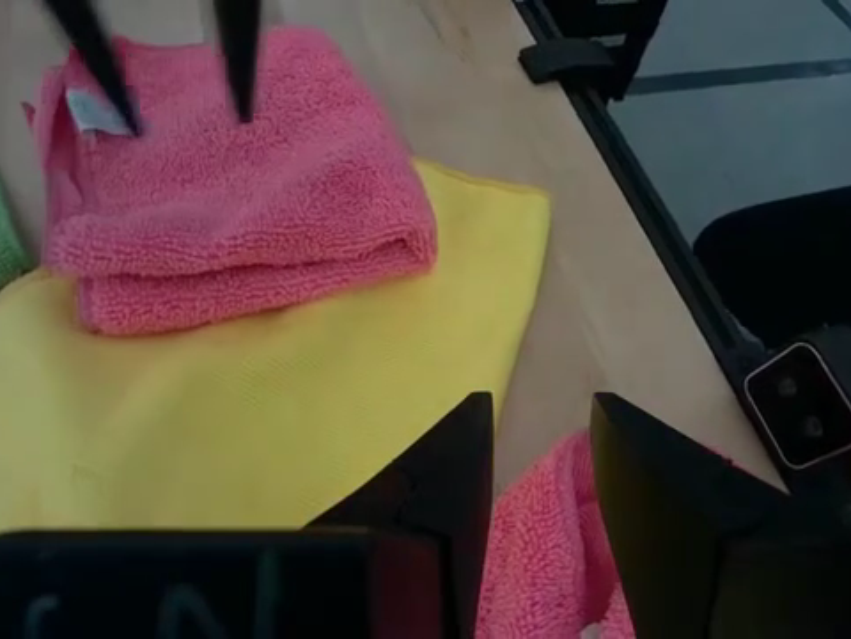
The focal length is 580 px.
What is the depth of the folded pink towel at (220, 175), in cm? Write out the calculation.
Physical size ~ 15.1 cm
Edges: (46, 196), (407, 154)
Apparent size = sqrt((407 - 46)**2 + (196 - 154)**2) = 363 px
Depth = focal length * physical size / apparent size = 580 * 15.1 / 363 = 24.1 cm
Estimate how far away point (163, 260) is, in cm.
20.6
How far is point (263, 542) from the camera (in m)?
0.035
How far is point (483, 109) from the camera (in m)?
0.337
